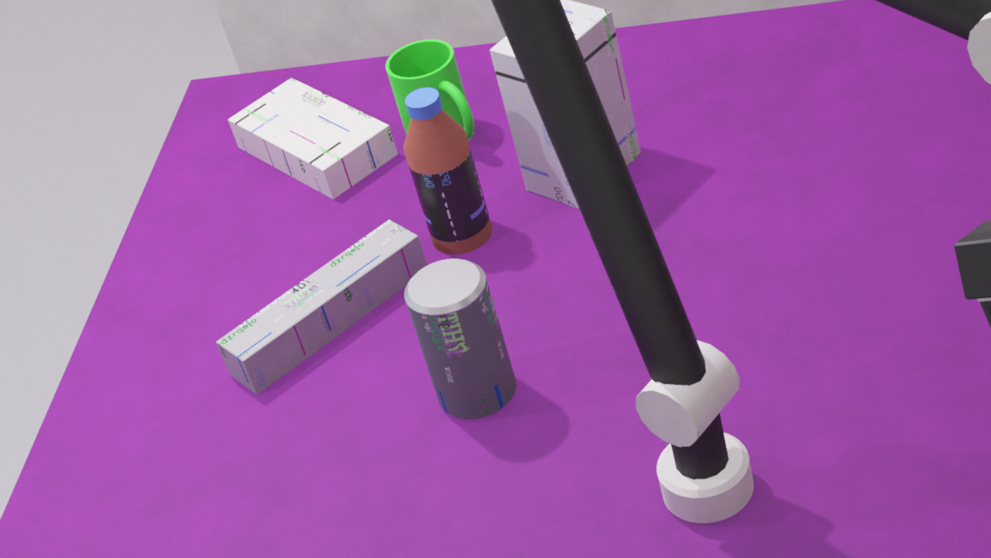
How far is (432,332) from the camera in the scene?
1.429 meters

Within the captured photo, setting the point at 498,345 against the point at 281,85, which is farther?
the point at 281,85

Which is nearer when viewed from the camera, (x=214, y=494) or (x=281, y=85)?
(x=214, y=494)

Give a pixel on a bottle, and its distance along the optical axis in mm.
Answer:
(444, 176), 1608 mm

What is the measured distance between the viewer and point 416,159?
5.254 feet

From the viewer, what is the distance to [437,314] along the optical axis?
4.641 ft

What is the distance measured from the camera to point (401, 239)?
1.631 m

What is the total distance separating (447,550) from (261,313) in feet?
1.047

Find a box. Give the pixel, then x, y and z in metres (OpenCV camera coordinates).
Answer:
[321,306], at (-0.150, 0.024, 1.585)

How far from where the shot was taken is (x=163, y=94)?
3373 millimetres

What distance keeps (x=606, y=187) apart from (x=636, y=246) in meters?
0.050

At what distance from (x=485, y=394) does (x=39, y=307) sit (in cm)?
164.4

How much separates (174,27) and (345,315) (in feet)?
6.820

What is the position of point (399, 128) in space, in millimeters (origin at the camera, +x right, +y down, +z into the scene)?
(-97, -151, 1843)

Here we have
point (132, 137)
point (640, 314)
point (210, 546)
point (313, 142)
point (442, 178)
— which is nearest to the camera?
point (640, 314)

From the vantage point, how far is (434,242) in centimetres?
167.1

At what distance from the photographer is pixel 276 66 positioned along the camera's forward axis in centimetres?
217.5

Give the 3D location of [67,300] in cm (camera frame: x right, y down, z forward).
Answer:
(-68.7, 3.4, 294.2)

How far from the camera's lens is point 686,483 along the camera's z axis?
52.58 inches
